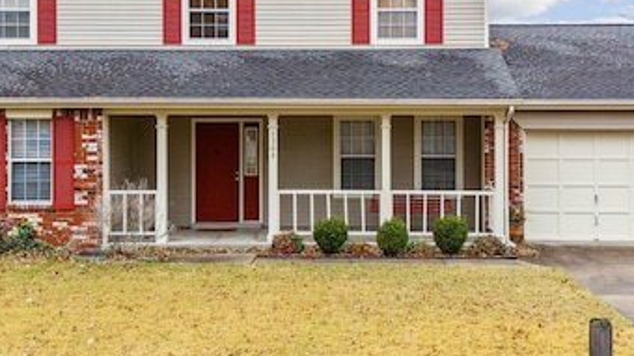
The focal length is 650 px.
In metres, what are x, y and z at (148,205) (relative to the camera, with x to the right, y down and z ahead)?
(-3.33, 0.53, 13.24)

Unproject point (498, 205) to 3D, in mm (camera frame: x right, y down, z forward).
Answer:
(3449, 520, 12299)

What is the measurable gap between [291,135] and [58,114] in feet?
15.4

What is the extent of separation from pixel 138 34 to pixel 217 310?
8021 mm

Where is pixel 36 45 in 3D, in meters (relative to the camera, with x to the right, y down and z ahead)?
(-6.00, -2.86, 14.18)

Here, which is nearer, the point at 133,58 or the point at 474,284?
the point at 474,284

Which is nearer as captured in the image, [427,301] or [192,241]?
[427,301]

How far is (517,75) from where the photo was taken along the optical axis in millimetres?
13549

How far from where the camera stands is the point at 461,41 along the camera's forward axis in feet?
45.3

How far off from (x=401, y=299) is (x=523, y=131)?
19.1ft

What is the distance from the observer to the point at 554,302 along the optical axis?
8453 millimetres

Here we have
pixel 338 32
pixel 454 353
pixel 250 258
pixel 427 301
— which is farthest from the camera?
pixel 338 32

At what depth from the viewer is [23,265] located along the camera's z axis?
11206mm

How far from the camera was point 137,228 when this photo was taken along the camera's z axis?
12.9 m

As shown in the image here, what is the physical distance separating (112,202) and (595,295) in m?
8.79

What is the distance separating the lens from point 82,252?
12371 mm

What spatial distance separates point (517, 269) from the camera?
1060cm

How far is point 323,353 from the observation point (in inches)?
260

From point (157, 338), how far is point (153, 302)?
1.61 m

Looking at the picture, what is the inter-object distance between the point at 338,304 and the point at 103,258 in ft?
17.3

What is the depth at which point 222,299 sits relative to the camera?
887 cm

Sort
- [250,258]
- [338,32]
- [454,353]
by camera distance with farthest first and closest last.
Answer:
[338,32] → [250,258] → [454,353]

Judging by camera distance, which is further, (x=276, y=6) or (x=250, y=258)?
(x=276, y=6)
